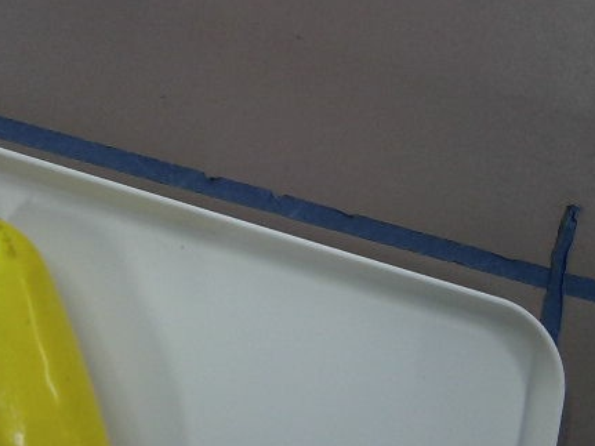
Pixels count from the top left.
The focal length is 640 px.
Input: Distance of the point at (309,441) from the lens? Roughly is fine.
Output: 27 cm
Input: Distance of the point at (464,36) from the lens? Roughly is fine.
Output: 31 cm
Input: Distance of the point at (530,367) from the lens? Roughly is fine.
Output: 29 cm
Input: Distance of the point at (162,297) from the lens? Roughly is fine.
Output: 27 cm
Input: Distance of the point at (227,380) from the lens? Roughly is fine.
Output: 27 cm
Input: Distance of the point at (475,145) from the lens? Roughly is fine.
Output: 30 cm
